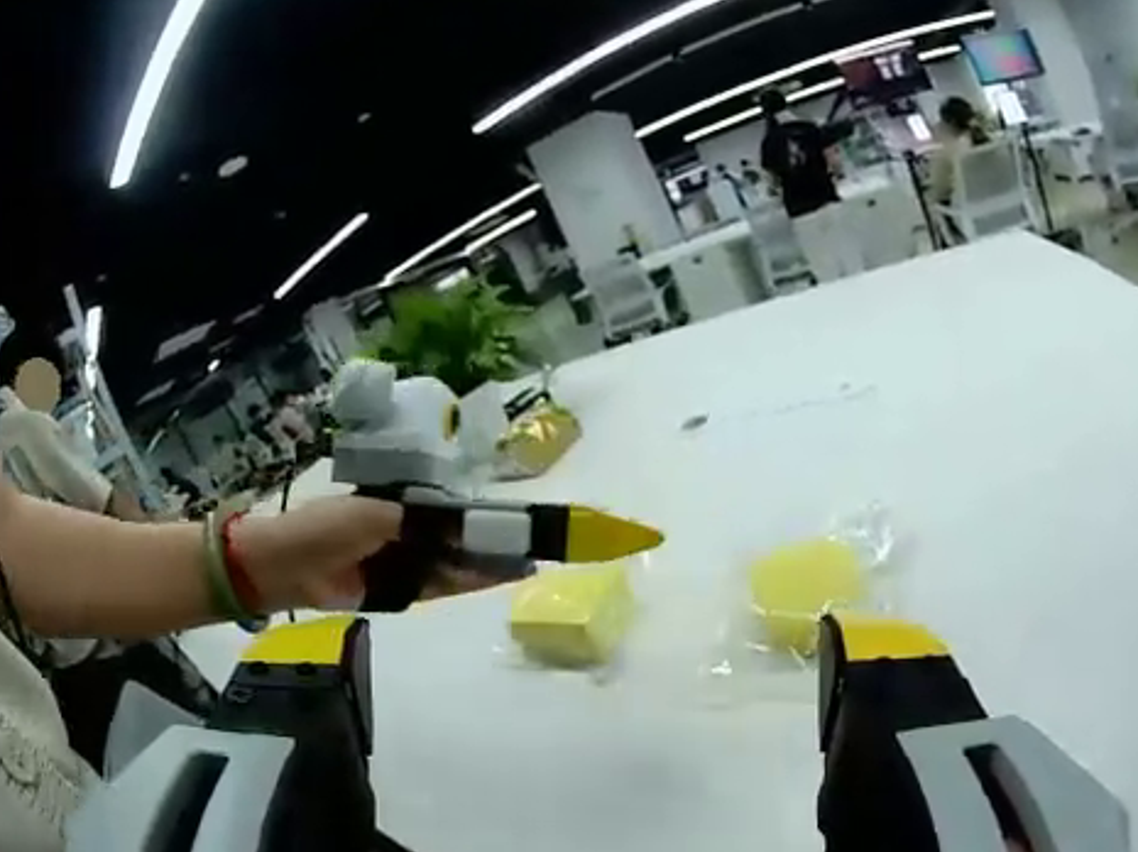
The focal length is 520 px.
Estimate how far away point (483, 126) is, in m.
4.09
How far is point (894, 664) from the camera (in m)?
0.07
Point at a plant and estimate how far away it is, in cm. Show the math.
Position in the image: (456, 336)
Edges: (392, 312), (522, 357)
Apparent size = √((522 - 392)² + (357 - 312)²) = 138 px
Actual size ≈ 25.7 cm
Distance = focal length × actual size / apparent size = 520 × 25.7 / 138 = 96.8 cm
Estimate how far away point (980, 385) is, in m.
0.44
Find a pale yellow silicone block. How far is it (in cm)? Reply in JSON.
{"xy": [571, 613], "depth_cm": 36.3}
